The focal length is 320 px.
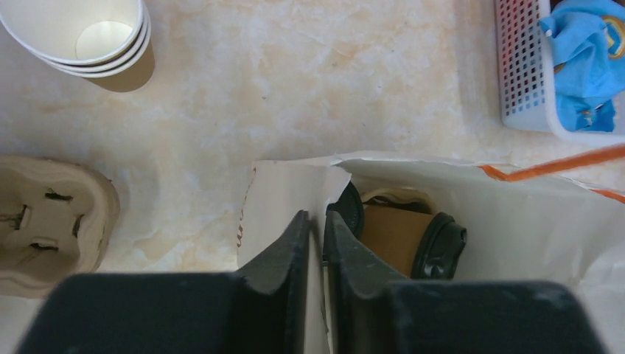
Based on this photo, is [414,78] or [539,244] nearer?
[539,244]

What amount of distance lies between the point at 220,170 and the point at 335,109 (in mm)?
159

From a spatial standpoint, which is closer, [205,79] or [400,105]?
[205,79]

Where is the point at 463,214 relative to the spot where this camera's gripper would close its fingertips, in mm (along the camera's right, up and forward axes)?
(133, -15, 140)

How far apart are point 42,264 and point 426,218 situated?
32.6 centimetres

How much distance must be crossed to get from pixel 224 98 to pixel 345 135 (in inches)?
5.94

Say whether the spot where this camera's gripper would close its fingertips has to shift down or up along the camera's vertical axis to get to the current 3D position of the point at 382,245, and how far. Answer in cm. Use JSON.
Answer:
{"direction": "down", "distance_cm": 4.5}

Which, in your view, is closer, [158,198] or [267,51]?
[158,198]

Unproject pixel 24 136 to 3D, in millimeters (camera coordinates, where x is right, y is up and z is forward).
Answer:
(-284, 40, 305)

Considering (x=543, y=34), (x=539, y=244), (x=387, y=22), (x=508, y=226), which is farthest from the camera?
(x=387, y=22)

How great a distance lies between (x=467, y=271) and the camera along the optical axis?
0.936 ft

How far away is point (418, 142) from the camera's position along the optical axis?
1.417ft

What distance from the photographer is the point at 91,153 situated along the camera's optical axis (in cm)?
32.1

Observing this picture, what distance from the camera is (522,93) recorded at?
16.36 inches

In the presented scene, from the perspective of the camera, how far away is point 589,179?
52.5cm

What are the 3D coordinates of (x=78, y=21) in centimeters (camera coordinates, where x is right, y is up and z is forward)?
(-21.4, 13.9, 28.2)

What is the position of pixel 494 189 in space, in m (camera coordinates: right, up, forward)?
(0.149, -0.010, 0.268)

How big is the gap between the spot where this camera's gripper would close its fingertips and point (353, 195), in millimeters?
132

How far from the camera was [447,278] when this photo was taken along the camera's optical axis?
0.269 meters

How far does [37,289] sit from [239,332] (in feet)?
1.007

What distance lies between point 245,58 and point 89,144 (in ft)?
0.616

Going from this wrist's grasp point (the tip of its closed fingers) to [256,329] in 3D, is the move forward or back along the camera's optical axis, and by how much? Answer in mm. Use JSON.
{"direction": "back", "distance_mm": 114}

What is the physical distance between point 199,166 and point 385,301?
1.136 feet

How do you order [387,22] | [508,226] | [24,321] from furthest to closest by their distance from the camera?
[387,22] → [24,321] → [508,226]

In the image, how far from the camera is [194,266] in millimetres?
344

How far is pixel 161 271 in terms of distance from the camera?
13.19 inches

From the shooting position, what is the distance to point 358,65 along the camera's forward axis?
411 mm
